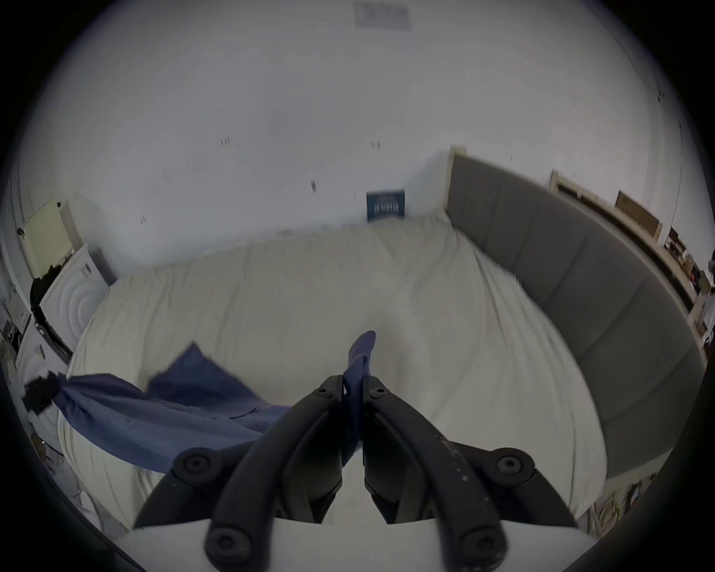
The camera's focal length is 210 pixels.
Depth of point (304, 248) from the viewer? About 73.1 centimeters
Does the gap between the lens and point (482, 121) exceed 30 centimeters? Yes
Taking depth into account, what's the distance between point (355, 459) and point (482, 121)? About 122.9 centimeters
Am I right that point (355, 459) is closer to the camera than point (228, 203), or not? Yes
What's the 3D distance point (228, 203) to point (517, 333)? About 110.8 centimeters
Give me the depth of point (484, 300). About 45.3 centimeters
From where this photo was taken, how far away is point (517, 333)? About 36.7 centimeters
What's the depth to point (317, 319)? About 47.3 centimeters
